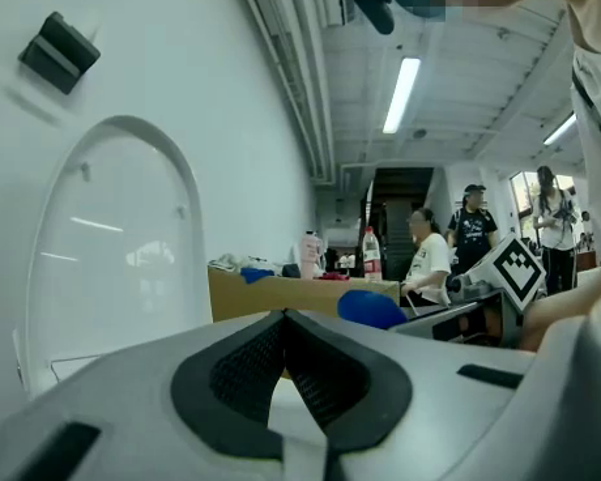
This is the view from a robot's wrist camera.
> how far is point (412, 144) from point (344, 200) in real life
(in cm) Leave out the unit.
168.9
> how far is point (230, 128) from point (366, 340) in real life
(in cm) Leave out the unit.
119.5
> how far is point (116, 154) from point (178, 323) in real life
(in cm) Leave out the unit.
40.2
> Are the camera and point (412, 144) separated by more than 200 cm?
yes
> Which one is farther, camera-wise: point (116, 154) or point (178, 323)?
point (178, 323)
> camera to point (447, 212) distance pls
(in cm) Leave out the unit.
339.6
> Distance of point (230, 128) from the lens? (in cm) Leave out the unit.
96.9
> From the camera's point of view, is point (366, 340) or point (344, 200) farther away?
point (344, 200)
